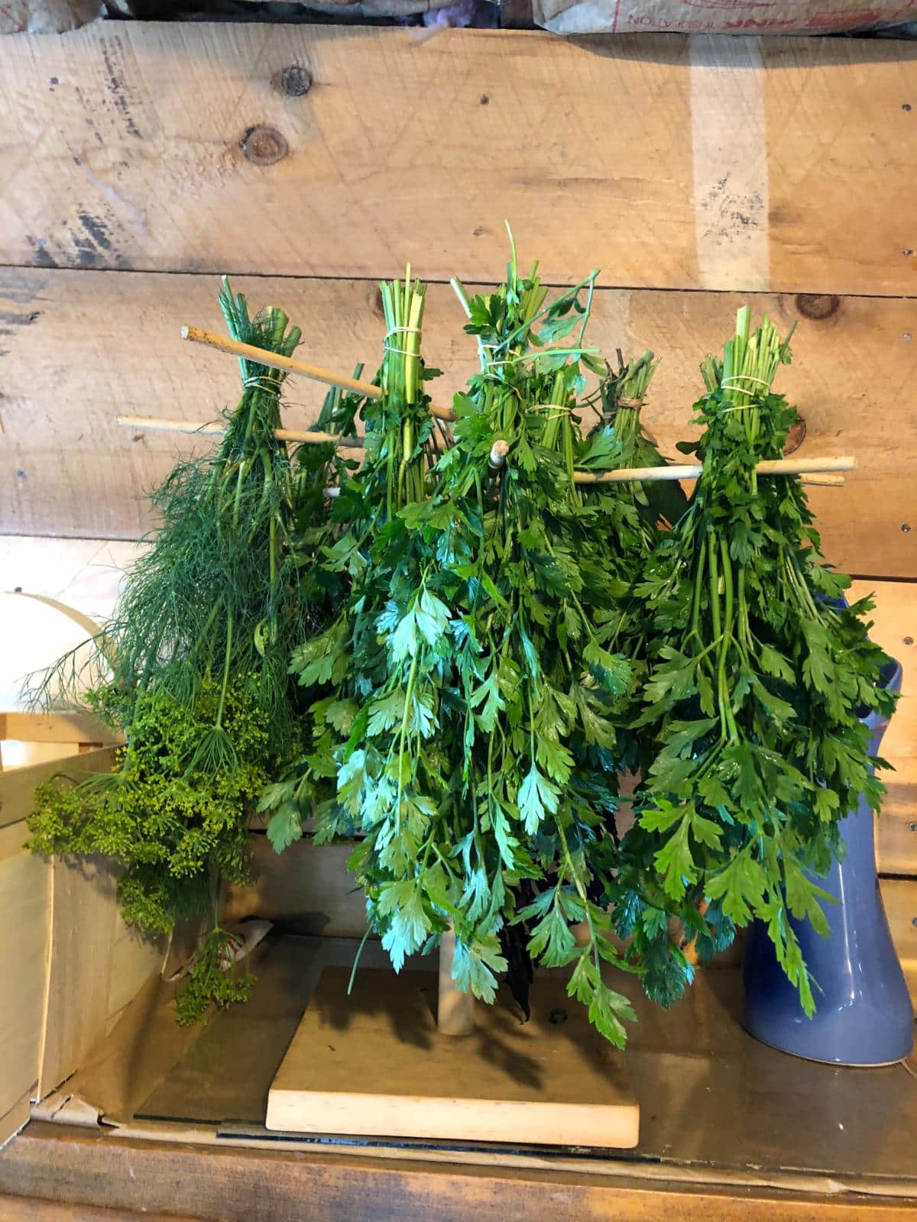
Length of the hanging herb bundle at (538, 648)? 0.403 m
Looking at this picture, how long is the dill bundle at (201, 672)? 0.405 m
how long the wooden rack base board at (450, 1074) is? 0.187 m
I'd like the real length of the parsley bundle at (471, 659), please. 0.373 m
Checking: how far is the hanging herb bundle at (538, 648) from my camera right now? 0.555 m
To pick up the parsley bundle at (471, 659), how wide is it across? 0.168 m
